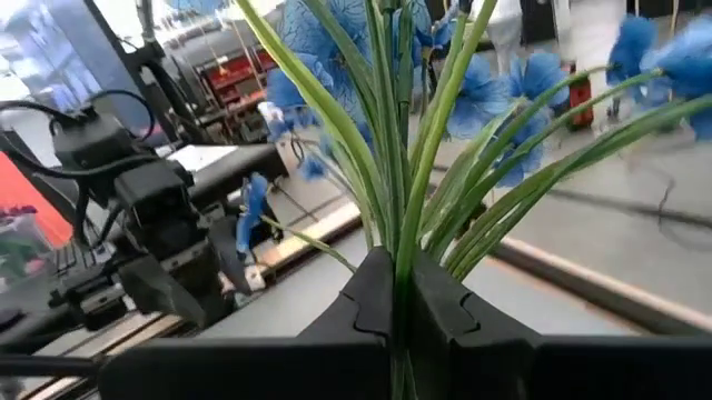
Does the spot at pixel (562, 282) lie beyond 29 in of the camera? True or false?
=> False
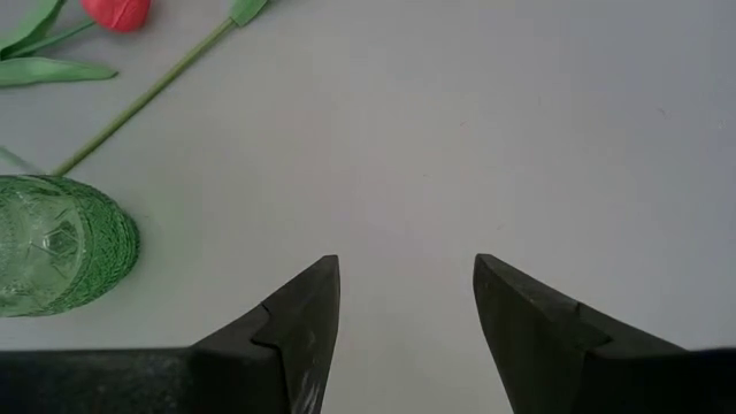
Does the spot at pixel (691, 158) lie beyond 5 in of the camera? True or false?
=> True
